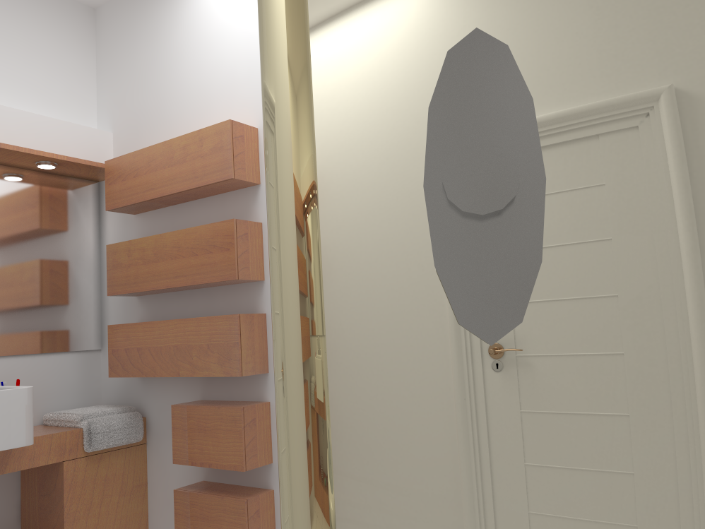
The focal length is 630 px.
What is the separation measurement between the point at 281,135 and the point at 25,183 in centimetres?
321

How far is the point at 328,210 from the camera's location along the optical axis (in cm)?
23

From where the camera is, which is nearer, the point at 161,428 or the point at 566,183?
the point at 566,183

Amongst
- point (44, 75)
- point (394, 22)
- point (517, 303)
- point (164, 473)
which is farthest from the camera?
point (44, 75)

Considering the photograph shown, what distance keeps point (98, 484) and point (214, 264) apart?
45.2 inches

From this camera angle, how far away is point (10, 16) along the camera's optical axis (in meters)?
3.05

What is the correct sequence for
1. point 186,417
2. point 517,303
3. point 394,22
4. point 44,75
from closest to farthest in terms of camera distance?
point 517,303
point 394,22
point 186,417
point 44,75

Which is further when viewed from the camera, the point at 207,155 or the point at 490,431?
the point at 207,155

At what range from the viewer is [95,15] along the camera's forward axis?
3436 mm

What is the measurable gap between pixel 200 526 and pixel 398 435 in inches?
102

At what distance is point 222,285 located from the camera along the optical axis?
275 centimetres

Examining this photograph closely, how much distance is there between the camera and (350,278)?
0.73ft

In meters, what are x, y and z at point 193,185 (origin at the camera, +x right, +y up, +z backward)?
(-0.67, 0.34, -2.65)

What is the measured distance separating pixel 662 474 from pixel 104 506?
3030 mm

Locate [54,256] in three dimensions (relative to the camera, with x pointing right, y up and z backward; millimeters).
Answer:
(-1468, 42, -3093)

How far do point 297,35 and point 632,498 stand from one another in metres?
0.19

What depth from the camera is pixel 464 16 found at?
225mm

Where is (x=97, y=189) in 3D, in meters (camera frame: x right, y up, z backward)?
(-1.35, 0.40, -3.32)

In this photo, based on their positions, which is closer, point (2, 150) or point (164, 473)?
point (2, 150)

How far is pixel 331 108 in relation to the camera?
230 mm

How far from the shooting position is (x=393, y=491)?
214 millimetres

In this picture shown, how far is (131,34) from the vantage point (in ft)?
10.6

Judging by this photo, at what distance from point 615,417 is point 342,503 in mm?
96
